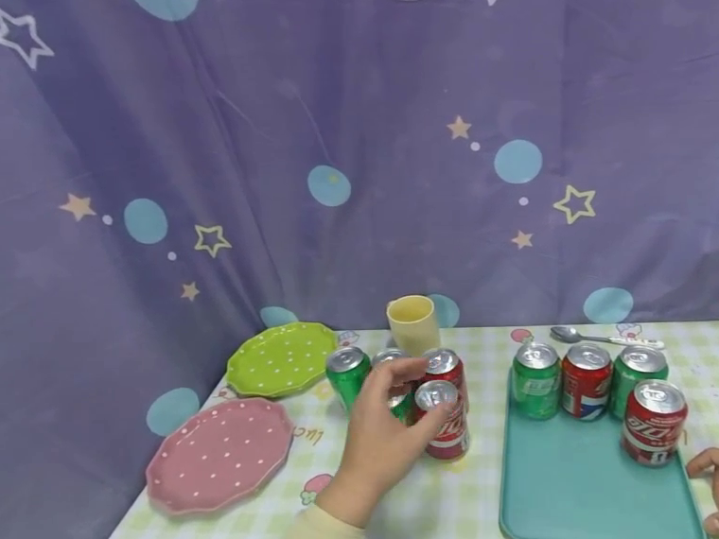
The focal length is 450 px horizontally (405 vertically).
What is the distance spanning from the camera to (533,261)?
736 millimetres

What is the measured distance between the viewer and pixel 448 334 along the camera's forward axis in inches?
31.78

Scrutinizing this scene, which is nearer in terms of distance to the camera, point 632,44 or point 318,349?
point 632,44

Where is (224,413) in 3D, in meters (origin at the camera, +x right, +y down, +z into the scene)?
(-0.205, 0.250, 0.742)

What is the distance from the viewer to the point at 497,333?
2.541 feet

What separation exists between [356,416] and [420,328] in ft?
1.00

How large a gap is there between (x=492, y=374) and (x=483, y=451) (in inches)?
5.85

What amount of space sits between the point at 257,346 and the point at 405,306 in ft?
1.02

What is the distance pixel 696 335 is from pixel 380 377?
579 millimetres

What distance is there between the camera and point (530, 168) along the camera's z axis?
26.25 inches

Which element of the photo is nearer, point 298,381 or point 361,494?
point 361,494

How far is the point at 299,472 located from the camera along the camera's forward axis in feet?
2.05

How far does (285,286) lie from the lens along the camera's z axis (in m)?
0.88

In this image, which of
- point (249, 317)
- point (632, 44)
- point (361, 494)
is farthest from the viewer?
point (249, 317)

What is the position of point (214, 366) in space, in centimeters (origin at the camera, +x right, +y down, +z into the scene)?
(-24.9, 19.2, 85.0)

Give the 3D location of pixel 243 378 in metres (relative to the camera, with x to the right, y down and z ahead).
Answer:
(-0.195, 0.209, 0.820)

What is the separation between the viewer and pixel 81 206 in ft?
2.08

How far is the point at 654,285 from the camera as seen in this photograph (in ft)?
2.20

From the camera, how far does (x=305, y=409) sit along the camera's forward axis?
729mm

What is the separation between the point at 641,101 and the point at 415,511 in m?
0.67

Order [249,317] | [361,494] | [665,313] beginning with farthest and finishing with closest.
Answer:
[249,317] > [665,313] > [361,494]

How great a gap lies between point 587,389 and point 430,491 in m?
0.25

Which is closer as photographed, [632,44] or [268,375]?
[632,44]
